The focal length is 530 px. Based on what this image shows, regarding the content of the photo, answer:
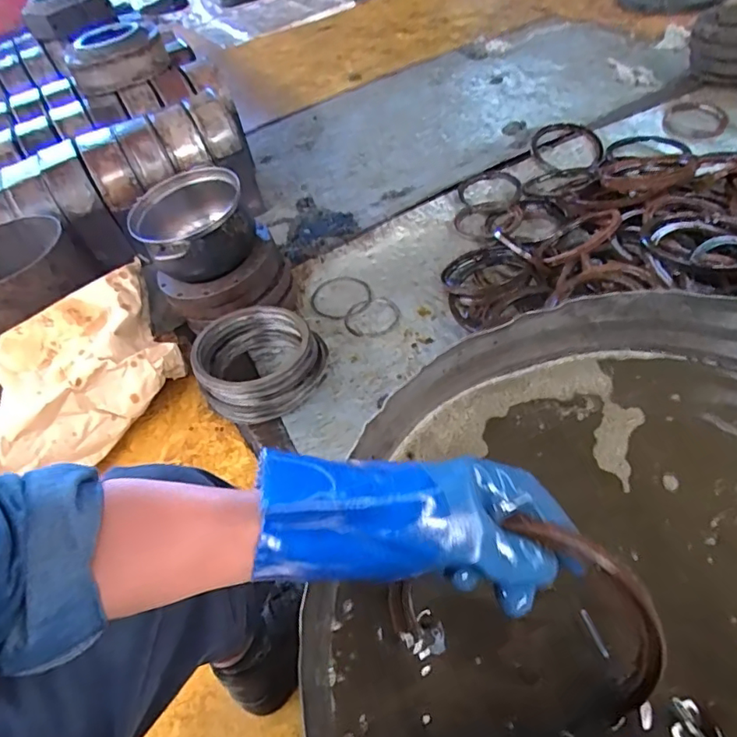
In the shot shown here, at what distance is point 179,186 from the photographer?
1037 millimetres

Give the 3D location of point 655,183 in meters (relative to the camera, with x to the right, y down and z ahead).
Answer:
(0.596, -0.384, 1.105)

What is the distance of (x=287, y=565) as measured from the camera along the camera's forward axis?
0.34 meters

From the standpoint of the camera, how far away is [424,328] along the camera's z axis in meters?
1.07

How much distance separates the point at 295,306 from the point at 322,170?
0.60 metres

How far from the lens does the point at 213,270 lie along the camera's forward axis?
98.0cm

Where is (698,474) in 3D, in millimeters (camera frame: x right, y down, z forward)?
(309, 99, 499)

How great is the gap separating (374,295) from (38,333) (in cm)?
64.2

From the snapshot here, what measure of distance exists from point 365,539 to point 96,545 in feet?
0.52

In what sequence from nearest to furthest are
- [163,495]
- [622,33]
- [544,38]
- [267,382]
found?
1. [163,495]
2. [267,382]
3. [622,33]
4. [544,38]

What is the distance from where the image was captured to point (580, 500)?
49.6cm

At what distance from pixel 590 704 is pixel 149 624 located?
0.33 metres

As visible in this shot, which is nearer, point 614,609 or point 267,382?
point 614,609

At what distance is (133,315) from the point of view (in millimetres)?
1045

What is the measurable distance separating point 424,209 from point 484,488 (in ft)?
3.35

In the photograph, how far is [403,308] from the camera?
1095 millimetres

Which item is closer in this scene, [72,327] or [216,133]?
[72,327]

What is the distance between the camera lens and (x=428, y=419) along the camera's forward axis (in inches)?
22.31

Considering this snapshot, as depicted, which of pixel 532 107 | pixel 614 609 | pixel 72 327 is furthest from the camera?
pixel 532 107

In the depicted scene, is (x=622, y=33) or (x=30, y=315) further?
(x=622, y=33)

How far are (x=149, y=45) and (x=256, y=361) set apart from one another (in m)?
1.15

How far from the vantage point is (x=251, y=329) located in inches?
39.95

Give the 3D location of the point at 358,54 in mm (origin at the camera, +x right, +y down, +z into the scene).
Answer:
(-39, -1251, 2125)
